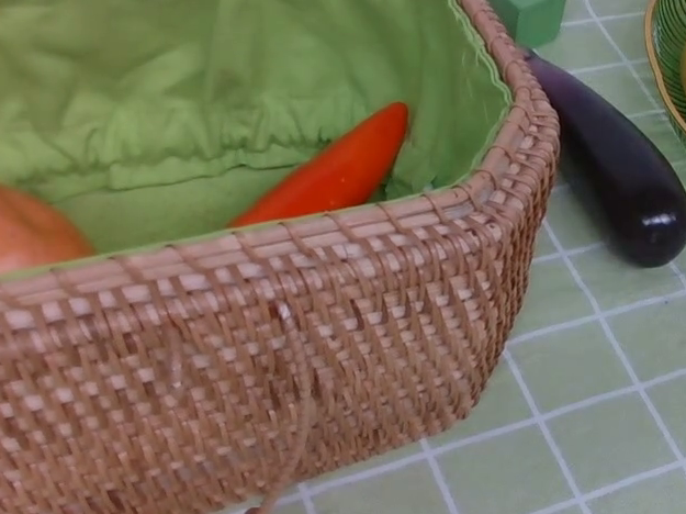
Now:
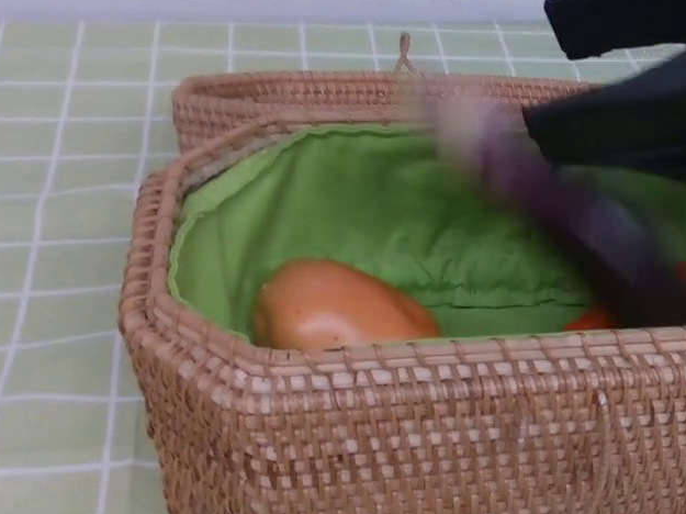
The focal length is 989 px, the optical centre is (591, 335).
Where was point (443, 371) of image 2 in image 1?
[50, 311]
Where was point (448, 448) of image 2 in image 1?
[86, 403]
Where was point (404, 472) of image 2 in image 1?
[35, 441]
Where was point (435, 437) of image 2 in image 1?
[63, 394]
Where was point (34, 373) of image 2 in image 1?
out of view
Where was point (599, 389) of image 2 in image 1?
[278, 299]
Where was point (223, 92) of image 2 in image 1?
out of view
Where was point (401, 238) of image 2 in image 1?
[16, 112]
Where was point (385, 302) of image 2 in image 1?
out of view
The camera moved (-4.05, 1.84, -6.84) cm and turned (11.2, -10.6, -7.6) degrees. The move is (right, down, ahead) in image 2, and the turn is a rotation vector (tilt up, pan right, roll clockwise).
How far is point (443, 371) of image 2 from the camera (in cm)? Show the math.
In image 1: (50, 311)
Lens distortion: small
Without the rotation = (50, 311) rotated by (-11.2, 10.6, 7.6) degrees = (260, 445)
Parallax in x = 260 - 443 = -183 px
Pixels from centre = 260 - 591 = -331 px
Depth = (focal length * move right - pixels from centre * move ahead) / parallax = (989 * (-4.05) - (-331) * (-6.84)) / (-183) = (-4005.45 - 2264.04) / (-183) = -6269.49 / (-183) = 34.3 cm
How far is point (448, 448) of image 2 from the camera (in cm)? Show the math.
In image 1: (86, 403)
Lens distortion: small
Without the rotation = (86, 403) rotated by (-11.2, 10.6, 7.6) degrees = (273, 536)
Parallax in x = 273 - 448 = -175 px
Pixels from centre = 273 - 591 = -318 px
Depth = (focal length * move right - pixels from centre * move ahead) / parallax = (989 * (-4.05) - (-318) * (-6.84)) / (-175) = (-4005.45 - 2175.12) / (-175) = -6180.57 / (-175) = 35.3 cm
